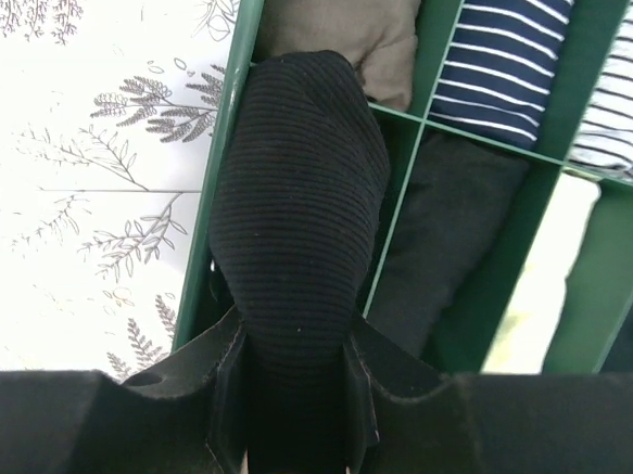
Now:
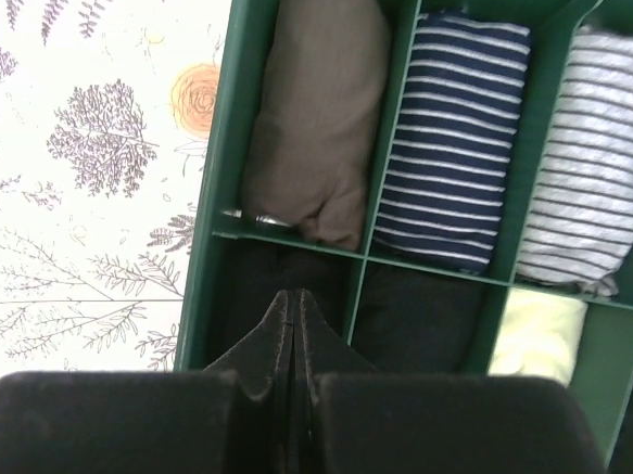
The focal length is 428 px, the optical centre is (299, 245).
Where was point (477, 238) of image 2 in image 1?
[527, 112]
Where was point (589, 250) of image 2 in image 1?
[632, 131]
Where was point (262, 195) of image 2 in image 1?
[297, 28]
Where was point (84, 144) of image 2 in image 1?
out of view
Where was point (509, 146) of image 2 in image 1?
[572, 4]
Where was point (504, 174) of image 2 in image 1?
[563, 38]
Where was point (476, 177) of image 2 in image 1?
[539, 37]
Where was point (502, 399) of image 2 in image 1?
on the gripper
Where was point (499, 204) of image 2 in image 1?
[552, 75]
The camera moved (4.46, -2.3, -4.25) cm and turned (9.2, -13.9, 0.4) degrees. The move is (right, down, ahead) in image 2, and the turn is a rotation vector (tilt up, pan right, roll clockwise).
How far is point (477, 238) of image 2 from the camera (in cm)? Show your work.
Same point in image 1: (527, 112)
Lens distortion: small
Without the rotation = (527, 112) rotated by (-9.2, 13.9, -0.4) degrees = (669, 166)
Parallax in x = 669 − 477 = 192 px
Pixels from centre = 669 − 299 = 370 px
Depth = (focal length × move right − pixels from centre × move ahead) ÷ parallax = (428 × 4.46 − 370 × (-4.25)) ÷ 192 = (1908.88 − (-1572.5)) ÷ 192 = 3481.38 ÷ 192 = 18.1 cm
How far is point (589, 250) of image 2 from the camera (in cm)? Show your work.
Same point in image 1: (632, 131)
Lens distortion: small
Without the rotation = (632, 131) rotated by (-9.2, 13.9, -0.4) degrees = (823, 179)
Parallax in x = 823 − 589 = 234 px
Pixels from centre = 823 − 299 = 524 px
Depth = (focal length × move right − pixels from centre × move ahead) ÷ parallax = (428 × 4.46 − 524 × (-4.25)) ÷ 234 = (1908.88 − (-2227)) ÷ 234 = 4135.88 ÷ 234 = 17.7 cm
